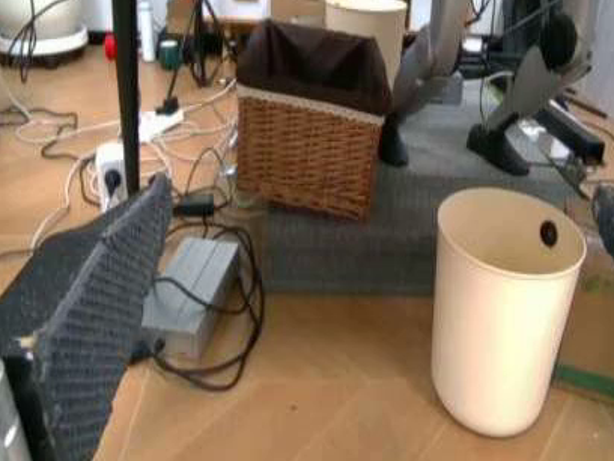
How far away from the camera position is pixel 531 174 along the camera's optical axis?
1.273 metres

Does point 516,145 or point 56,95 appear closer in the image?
point 516,145

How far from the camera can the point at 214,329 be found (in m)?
0.988

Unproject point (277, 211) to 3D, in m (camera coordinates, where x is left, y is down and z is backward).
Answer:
(0.063, -0.032, -1.082)

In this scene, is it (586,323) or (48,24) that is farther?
(48,24)

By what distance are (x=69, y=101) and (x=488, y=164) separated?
64.28 inches

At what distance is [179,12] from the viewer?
237.5cm

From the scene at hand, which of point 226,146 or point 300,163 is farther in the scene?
point 226,146

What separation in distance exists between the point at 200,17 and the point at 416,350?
1.595m

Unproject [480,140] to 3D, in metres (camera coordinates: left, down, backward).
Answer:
(-0.497, -0.192, -1.355)

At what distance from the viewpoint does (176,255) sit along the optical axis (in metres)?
1.083

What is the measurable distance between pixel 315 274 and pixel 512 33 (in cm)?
149.2

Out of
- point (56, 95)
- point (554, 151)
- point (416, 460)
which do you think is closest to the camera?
point (416, 460)

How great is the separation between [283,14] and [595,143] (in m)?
1.325

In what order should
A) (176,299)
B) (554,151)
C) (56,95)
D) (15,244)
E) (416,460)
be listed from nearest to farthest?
(416,460) < (176,299) < (15,244) < (554,151) < (56,95)

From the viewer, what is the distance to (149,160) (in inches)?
62.64

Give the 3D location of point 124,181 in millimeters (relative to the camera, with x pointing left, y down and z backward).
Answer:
(441, -90, -1194)

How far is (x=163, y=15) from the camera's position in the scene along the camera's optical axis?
2631 mm

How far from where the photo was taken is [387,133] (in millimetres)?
1319

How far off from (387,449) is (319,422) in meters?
0.117

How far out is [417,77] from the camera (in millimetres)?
1123

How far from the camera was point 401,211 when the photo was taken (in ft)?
3.625

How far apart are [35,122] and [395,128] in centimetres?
131.5
